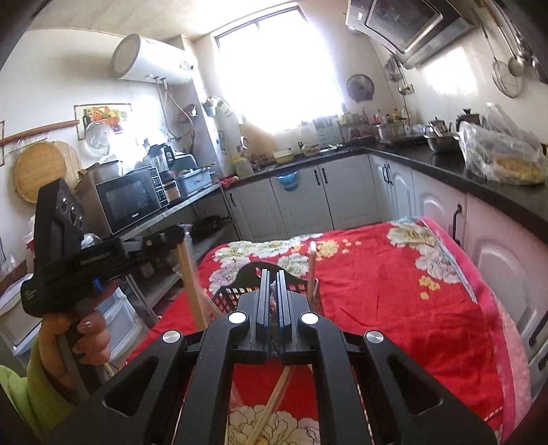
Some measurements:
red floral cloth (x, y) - (393, 301)
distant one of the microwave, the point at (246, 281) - the microwave
